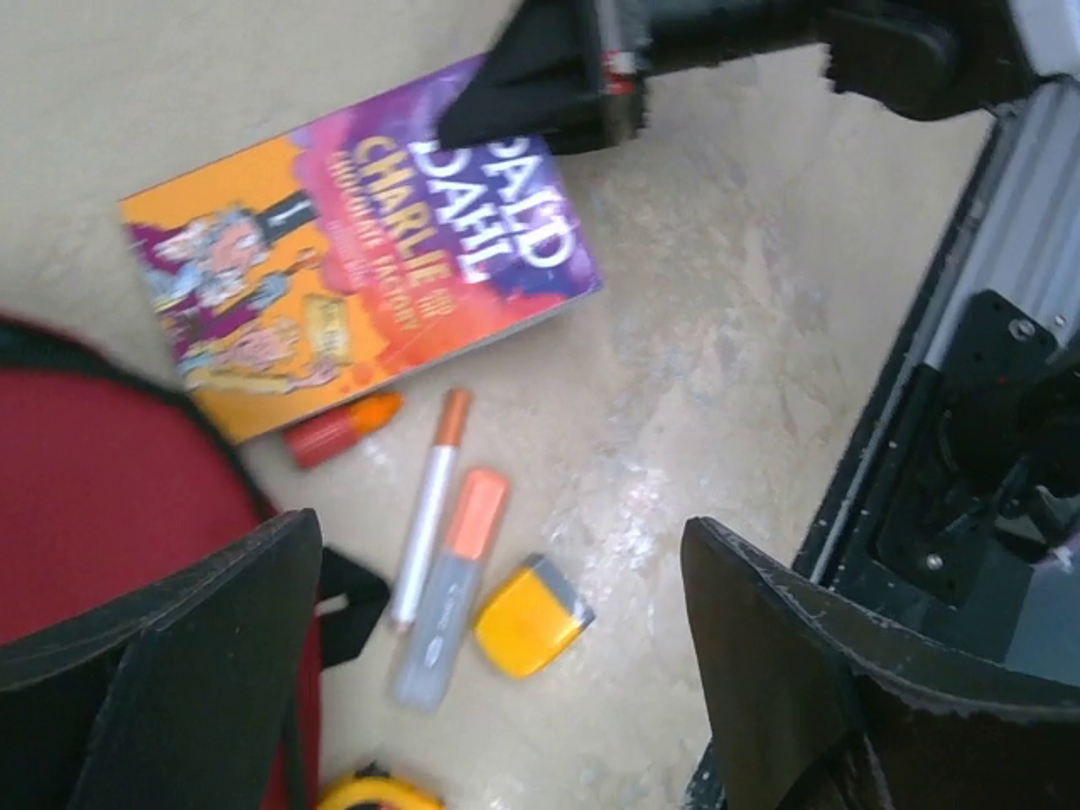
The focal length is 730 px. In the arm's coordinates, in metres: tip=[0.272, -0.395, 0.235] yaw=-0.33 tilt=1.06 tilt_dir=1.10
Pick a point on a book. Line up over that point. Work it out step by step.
Book: at (350, 252)
Going straight down, the gripper lands at: (409, 544)
Gap right in the image ≈ -0.036 m
Gap up in the image ≈ 0.124 m
Image right, in the arm's axes = (cos(yaw), sin(yaw)) = (cos(-0.33), sin(-0.33)) = (0.946, -0.324)
Image up, in the arm's axes = (-sin(yaw), cos(yaw)) = (0.324, 0.946)
Move = gap right * image right + gap up * image up = -0.036 * (0.946, -0.324) + 0.124 * (0.324, 0.946) = (0.006, 0.129) m
New position = tip + move = (0.272, -0.395) + (0.006, 0.129) = (0.278, -0.266) m
Length of the move = sqrt(0.006^2 + 0.129^2) = 0.129 m
Lined up before moving (within 0.02 m)? 0.129 >= 0.02, so no
